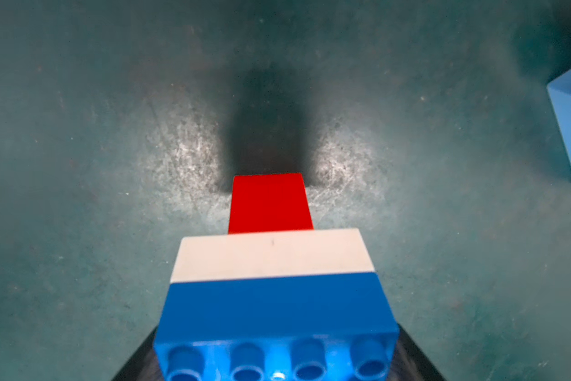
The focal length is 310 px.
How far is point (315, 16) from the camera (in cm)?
10.8
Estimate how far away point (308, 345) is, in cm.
7.5
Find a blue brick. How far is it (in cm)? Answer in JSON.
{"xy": [312, 322], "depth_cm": 7.7}
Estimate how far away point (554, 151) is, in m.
0.13
